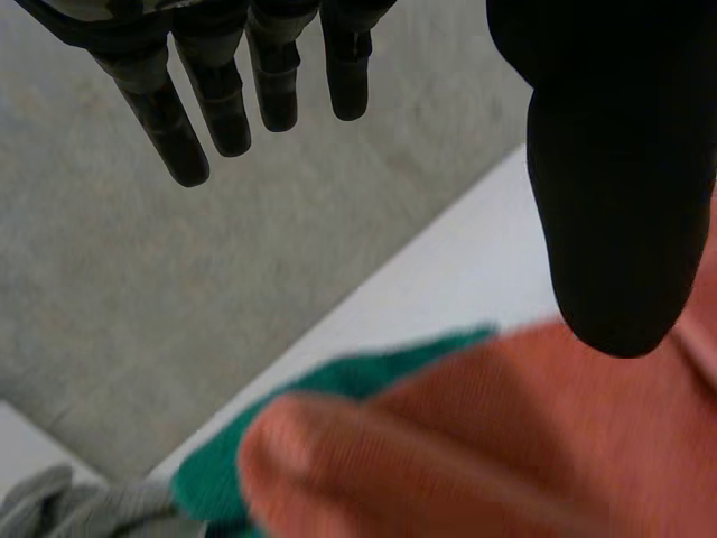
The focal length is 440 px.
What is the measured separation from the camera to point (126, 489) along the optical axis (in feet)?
0.878

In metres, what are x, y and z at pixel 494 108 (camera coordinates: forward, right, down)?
(0.697, 0.215, -0.262)

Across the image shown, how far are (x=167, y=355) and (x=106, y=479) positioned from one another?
7.25 inches

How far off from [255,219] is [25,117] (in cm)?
28.5

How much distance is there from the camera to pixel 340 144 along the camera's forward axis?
2.056ft

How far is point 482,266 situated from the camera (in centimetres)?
46.4

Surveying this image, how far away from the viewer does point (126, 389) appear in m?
0.581

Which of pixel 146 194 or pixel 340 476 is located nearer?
pixel 340 476

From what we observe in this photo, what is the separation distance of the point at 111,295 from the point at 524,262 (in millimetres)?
497

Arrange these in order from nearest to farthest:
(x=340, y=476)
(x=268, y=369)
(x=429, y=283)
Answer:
(x=340, y=476), (x=429, y=283), (x=268, y=369)

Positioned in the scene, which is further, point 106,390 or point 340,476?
point 106,390

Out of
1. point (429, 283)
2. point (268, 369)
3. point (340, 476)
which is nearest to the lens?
point (340, 476)

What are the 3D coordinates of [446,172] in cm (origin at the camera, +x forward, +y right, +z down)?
(68.6, 13.5, -15.7)

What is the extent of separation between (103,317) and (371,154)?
0.424 meters

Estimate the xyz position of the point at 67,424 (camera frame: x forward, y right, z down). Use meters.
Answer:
(0.565, -0.378, 0.197)

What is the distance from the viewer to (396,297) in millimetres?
539

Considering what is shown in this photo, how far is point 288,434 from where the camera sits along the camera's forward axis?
0.171 meters

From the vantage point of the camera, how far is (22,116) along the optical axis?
504 mm

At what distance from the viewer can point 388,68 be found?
0.634m

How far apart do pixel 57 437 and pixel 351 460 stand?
22.60 inches

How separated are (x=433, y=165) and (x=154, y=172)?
395 millimetres

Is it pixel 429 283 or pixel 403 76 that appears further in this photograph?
pixel 403 76

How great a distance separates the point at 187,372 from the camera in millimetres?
604
